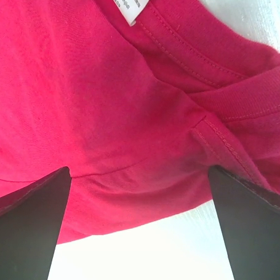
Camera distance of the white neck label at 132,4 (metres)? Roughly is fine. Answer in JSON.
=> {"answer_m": 0.12}
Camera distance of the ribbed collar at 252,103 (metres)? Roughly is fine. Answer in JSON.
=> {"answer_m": 0.12}
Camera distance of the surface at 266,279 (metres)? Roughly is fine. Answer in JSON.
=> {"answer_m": 0.08}
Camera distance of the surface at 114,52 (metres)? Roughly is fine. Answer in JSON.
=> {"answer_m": 0.13}
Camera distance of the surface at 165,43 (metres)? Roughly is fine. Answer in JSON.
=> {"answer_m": 0.12}
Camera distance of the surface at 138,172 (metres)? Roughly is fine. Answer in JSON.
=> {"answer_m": 0.16}
